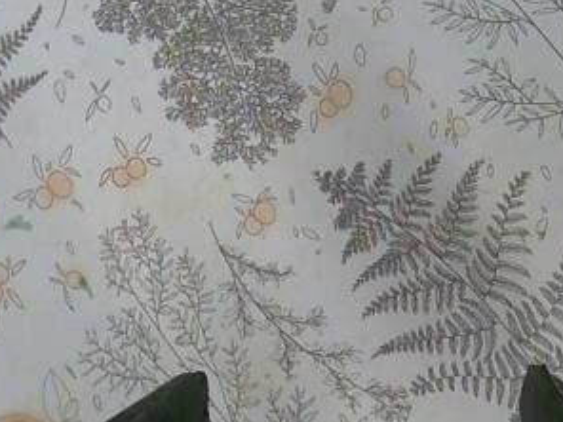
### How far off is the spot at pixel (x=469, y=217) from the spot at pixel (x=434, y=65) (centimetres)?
6.5 centimetres.

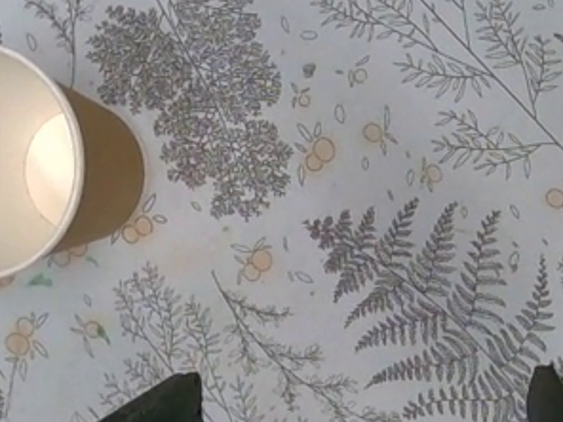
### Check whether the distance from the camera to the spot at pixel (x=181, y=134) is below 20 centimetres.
No.

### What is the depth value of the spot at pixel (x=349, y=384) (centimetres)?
35.0 centimetres.

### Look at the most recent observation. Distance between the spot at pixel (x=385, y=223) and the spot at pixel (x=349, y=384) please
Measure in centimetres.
7.9 centimetres.

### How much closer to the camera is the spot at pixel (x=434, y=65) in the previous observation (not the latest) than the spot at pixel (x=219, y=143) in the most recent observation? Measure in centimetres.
5.2 centimetres.

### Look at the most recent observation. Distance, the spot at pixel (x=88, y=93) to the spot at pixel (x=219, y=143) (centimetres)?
7.0 centimetres.

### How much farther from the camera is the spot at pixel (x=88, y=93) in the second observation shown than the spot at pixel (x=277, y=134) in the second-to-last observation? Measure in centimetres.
5.3 centimetres.

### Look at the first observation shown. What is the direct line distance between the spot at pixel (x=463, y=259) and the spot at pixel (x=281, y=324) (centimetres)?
8.4 centimetres.

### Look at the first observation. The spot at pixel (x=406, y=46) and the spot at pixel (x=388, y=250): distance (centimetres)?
8.5 centimetres.

